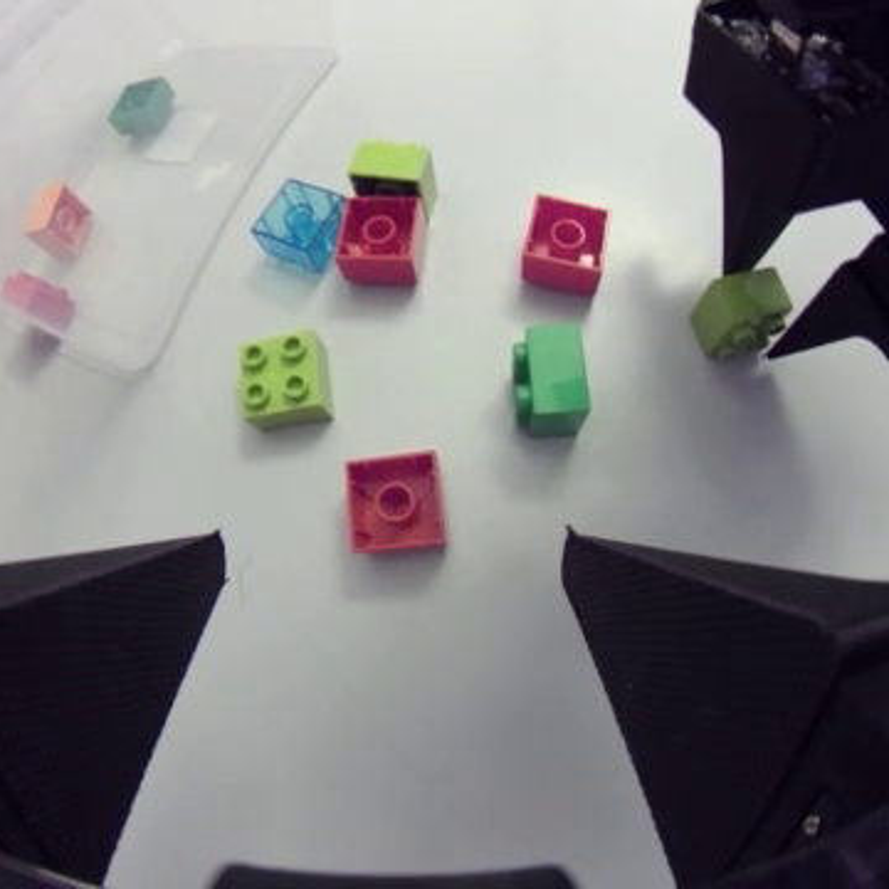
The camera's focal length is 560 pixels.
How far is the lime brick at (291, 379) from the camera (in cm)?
21.6
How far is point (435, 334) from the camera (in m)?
0.225
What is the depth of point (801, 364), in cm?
19.2
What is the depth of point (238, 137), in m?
0.282
